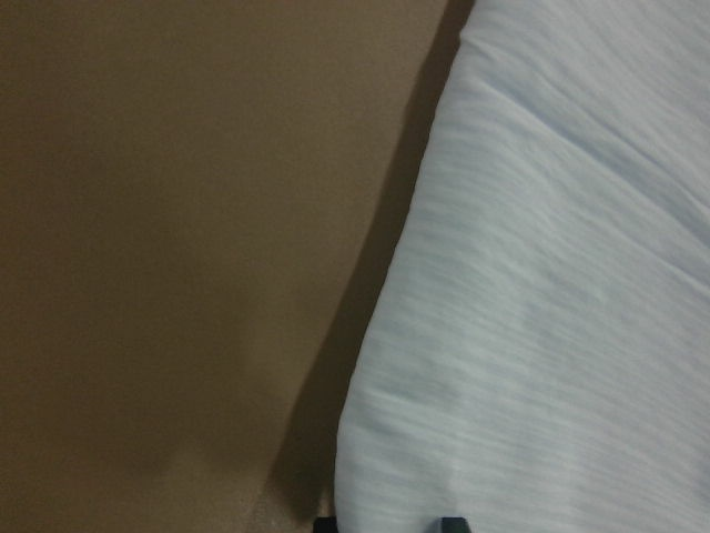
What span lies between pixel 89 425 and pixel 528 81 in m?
0.17

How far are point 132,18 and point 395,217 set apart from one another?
9.2 centimetres

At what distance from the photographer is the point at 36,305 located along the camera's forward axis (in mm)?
134

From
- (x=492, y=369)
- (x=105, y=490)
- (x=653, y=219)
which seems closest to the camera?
(x=105, y=490)

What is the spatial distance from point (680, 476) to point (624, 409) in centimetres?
4.3

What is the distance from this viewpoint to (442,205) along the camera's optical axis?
15.8 cm

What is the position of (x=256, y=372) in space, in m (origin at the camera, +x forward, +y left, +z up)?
(0.152, 0.029, -0.030)

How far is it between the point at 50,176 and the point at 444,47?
0.398 feet

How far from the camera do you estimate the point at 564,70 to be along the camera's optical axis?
0.577 feet

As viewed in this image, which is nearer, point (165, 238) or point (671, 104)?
point (165, 238)

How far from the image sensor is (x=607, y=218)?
182mm

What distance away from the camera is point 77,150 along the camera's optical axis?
13.5 cm

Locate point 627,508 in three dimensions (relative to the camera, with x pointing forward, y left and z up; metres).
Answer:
(0.194, -0.103, -0.090)

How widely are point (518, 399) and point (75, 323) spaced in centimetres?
13.8

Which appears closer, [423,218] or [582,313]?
[423,218]

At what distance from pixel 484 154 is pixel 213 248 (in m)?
0.09

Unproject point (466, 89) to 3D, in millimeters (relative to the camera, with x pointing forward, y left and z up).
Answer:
(162, -35, 57)

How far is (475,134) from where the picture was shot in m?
0.16

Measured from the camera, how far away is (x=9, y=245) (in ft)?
0.43

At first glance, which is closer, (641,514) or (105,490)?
(105,490)

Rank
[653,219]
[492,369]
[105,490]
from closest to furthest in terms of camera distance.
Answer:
1. [105,490]
2. [492,369]
3. [653,219]

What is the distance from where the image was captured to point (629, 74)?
0.18 m

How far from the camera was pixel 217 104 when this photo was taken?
145 millimetres
